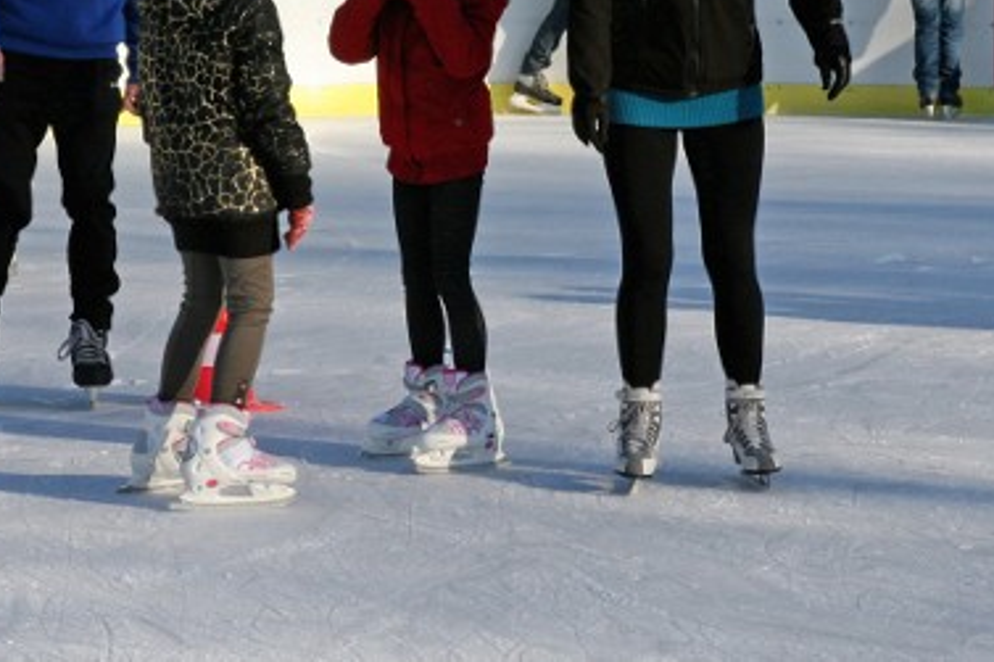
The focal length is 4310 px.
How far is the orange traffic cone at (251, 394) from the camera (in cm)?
957.5
